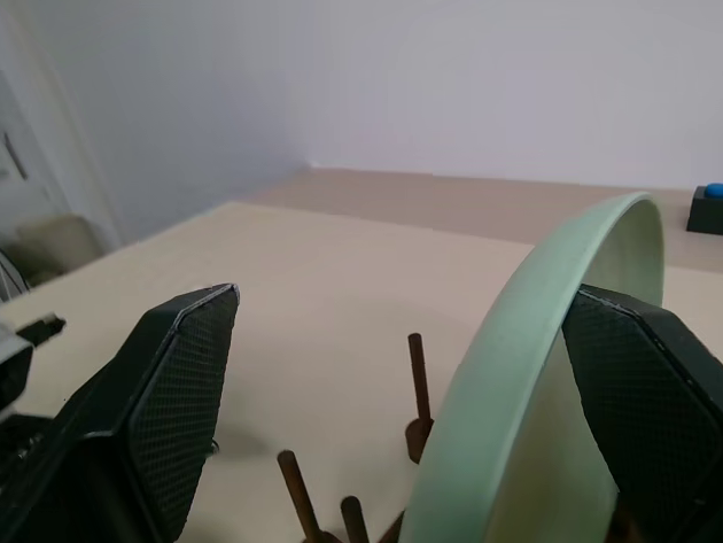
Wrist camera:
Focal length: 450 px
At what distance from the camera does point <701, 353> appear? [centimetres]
6.7 cm
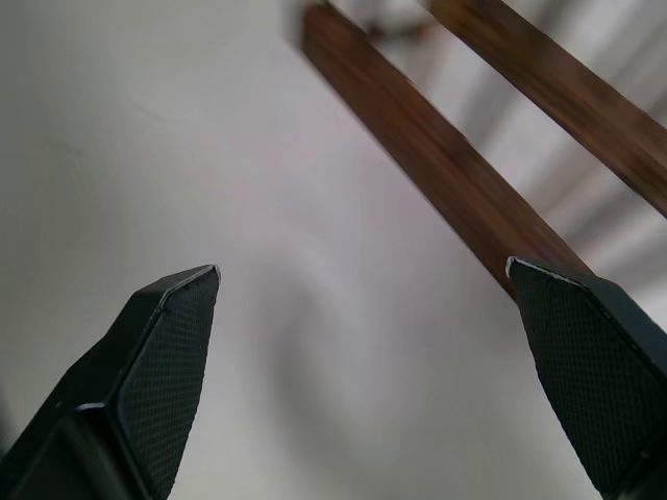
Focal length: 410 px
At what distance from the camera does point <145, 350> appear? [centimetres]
6.2 cm
